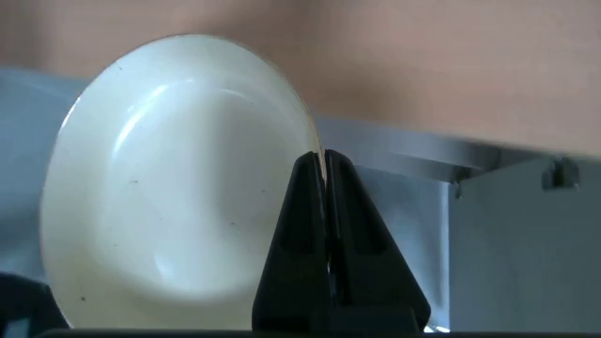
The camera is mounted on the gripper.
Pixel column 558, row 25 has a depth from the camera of 0.20 m.
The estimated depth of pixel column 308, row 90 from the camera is 0.24 m.
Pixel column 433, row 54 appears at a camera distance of 0.22 m.
